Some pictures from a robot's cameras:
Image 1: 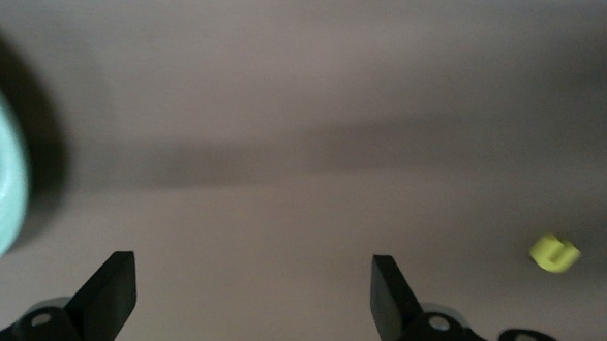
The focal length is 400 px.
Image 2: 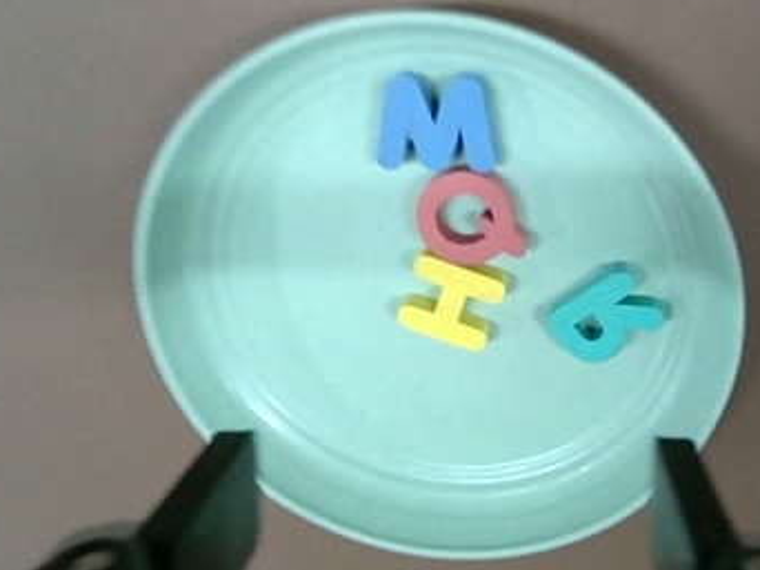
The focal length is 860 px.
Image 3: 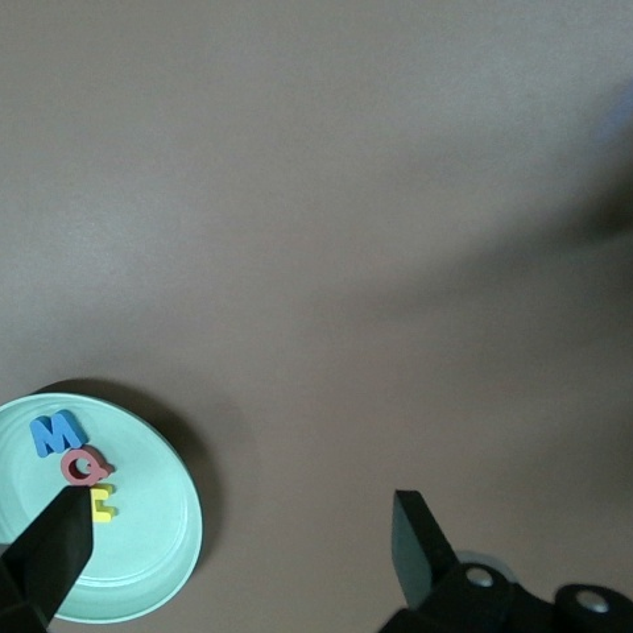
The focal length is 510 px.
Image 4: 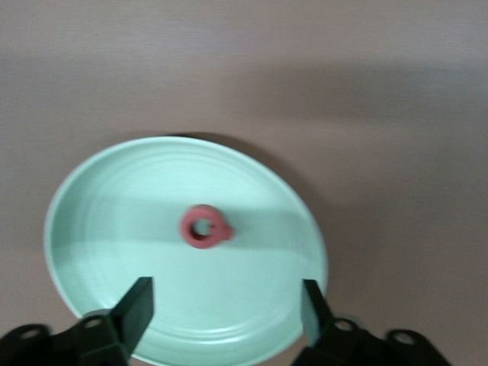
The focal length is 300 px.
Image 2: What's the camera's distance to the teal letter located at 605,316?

~29.0 cm

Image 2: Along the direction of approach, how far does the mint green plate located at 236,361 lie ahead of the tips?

~14.7 cm

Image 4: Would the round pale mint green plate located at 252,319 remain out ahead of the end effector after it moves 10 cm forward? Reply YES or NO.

NO

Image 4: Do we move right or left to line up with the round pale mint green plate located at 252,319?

Right

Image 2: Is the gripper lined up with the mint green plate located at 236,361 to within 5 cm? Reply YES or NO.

NO

